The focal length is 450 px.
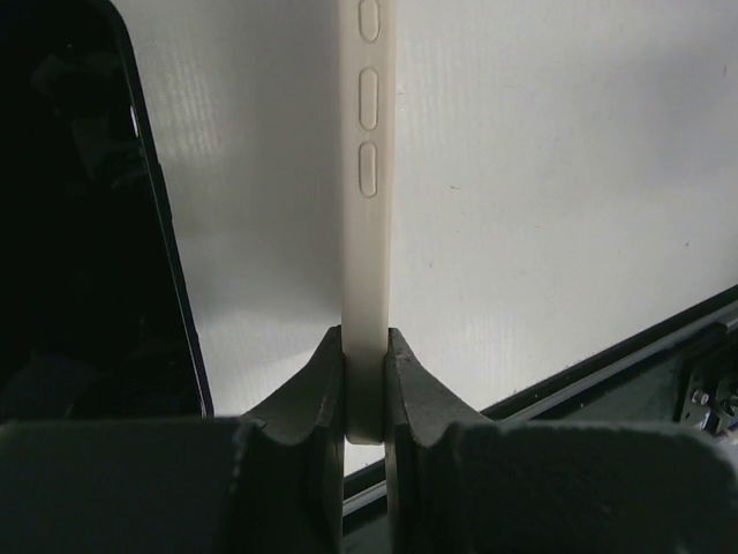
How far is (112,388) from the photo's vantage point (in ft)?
0.484

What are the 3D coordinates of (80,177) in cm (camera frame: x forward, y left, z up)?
(12.3, 8.0, 2.9)

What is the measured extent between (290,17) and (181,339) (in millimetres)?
112

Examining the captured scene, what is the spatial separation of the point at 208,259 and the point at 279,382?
0.062 metres

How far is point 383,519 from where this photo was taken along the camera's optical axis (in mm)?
249

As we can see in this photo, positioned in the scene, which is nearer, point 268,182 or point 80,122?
point 80,122

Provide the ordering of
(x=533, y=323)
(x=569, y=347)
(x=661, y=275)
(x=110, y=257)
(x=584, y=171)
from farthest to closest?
(x=661, y=275) → (x=569, y=347) → (x=533, y=323) → (x=584, y=171) → (x=110, y=257)

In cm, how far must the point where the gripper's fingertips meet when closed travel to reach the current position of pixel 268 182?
6.4

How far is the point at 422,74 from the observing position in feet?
0.571

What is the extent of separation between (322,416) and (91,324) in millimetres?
98

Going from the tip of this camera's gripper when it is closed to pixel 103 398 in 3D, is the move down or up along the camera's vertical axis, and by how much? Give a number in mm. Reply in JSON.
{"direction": "down", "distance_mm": 20}

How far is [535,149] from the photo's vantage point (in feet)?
0.706

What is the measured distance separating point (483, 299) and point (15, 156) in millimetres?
194

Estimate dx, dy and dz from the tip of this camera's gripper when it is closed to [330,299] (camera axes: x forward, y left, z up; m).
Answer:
(0.038, 0.015, 0.011)

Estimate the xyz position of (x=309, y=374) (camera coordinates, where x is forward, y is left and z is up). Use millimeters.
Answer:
(100, 14, -20)

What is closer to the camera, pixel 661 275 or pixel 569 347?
pixel 569 347

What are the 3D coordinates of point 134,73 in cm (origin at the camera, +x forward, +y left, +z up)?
(12.2, 6.5, 5.7)

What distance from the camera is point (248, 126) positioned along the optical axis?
150 millimetres

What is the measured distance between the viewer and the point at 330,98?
16.0 cm

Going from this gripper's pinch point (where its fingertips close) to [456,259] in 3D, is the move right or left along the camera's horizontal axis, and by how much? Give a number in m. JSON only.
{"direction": "right", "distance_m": 0.041}

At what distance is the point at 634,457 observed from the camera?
0.032m

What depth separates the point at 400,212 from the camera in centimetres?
19.1

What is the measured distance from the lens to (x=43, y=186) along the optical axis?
12.0cm

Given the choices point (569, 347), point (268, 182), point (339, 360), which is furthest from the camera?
point (569, 347)

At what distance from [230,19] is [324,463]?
0.133 m

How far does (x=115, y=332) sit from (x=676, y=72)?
0.299 metres
